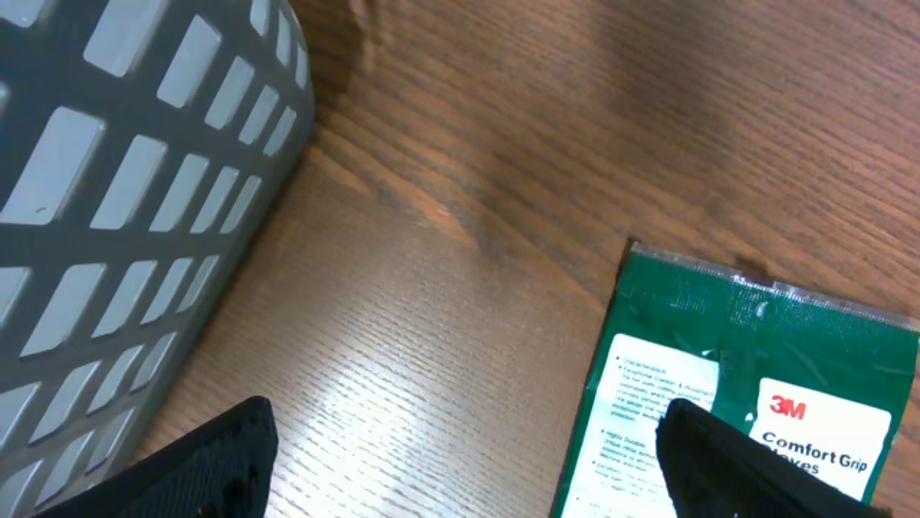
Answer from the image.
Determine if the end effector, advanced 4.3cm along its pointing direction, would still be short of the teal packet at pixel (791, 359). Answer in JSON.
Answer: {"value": true}
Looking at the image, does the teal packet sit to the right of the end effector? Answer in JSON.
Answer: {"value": true}
